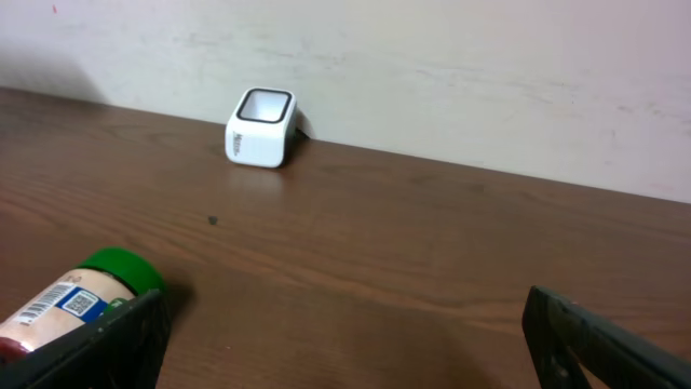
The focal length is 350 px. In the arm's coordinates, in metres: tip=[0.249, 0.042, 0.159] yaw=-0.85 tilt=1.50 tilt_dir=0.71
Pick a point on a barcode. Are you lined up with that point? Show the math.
Barcode: at (49, 298)
Spot straight below the gripper: below the picture
Error right in the picture ≈ -0.172 m
Error up in the picture ≈ 0.086 m
Picture right, in the arm's axes = (cos(yaw), sin(yaw)) = (cos(-0.85), sin(-0.85)) = (0.660, -0.751)
Picture up, in the arm's axes = (-sin(yaw), cos(yaw)) = (0.751, 0.660)
Move = error right · picture right + error up · picture up = -0.172 · (0.660, -0.751) + 0.086 · (0.751, 0.660) = (-0.049, 0.186) m
Target = tip + move = (0.249, 0.042) + (-0.049, 0.186) = (0.200, 0.228) m
Distance to move = √((-0.049)² + 0.186²) = 0.192 m
Lined up (within 0.02 m)? 0.192 ≥ 0.02, so no
